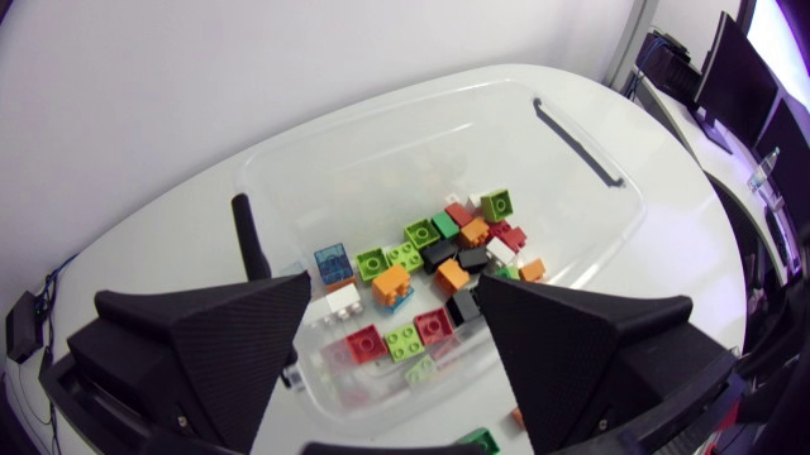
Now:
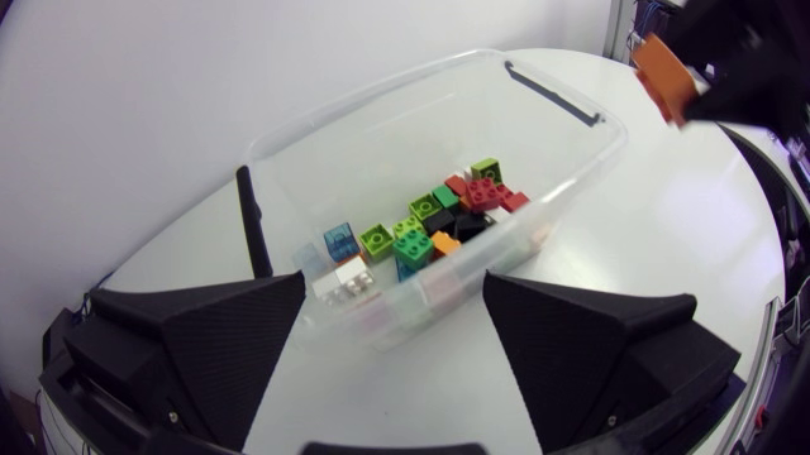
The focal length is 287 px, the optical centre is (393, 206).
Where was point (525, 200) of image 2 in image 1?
[524, 238]
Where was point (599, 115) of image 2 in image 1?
[622, 181]
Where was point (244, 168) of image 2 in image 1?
[243, 196]
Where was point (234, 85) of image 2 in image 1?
[223, 66]
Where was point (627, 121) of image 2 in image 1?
[621, 158]
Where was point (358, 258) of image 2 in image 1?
[351, 285]
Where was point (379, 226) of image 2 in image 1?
[377, 250]
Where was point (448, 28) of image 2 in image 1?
[457, 32]
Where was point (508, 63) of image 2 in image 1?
[537, 101]
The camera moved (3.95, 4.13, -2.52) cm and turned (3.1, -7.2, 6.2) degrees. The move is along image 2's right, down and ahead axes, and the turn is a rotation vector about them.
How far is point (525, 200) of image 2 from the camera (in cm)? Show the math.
Match in image 1: (524, 238)
Lens distortion: too large to triangulate
Depth ≈ 31.4 cm
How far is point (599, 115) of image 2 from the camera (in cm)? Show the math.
Match in image 1: (622, 181)
Lens distortion: too large to triangulate
Depth ≈ 19.0 cm
